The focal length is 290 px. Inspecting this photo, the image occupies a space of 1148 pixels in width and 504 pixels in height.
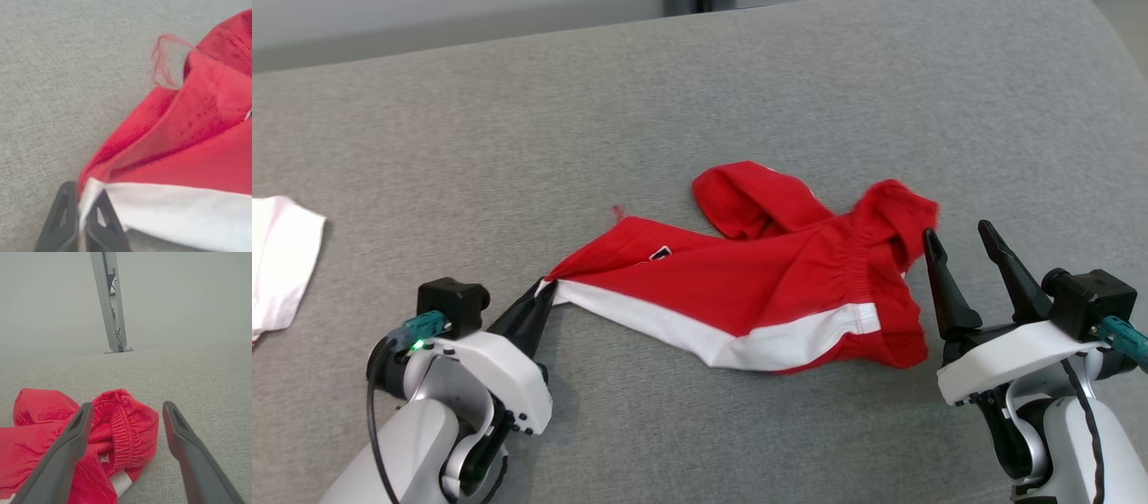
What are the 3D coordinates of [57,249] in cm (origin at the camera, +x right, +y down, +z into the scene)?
(-1.7, 3.1, 6.7)

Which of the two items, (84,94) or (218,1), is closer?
(84,94)

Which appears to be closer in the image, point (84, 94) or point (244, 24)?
point (84, 94)

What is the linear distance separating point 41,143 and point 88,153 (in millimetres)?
22

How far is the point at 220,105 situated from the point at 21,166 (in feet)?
0.299

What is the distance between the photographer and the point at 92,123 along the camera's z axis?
5.79 inches

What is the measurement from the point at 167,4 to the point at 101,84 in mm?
142

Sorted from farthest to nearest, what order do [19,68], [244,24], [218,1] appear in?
[218,1] > [244,24] > [19,68]

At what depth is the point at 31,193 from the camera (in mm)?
113

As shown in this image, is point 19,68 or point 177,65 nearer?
point 19,68

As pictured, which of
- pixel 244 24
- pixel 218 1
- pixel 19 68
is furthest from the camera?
pixel 218 1

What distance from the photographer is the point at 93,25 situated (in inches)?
8.28

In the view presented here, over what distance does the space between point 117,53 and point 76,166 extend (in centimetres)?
9.4

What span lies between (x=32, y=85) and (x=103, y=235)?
0.103 meters

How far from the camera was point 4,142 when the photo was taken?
124 millimetres

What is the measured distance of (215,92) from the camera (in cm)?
13.5

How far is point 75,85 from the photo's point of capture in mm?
162

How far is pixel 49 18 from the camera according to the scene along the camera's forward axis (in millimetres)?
202

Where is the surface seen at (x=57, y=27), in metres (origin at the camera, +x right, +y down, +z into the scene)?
(-0.046, -0.067, 0.196)

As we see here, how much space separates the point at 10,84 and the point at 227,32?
13.5 centimetres

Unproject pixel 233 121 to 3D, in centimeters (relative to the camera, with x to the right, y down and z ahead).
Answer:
(4.7, -0.1, 13.4)

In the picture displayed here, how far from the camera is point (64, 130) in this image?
0.139 metres

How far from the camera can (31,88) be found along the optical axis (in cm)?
15.0
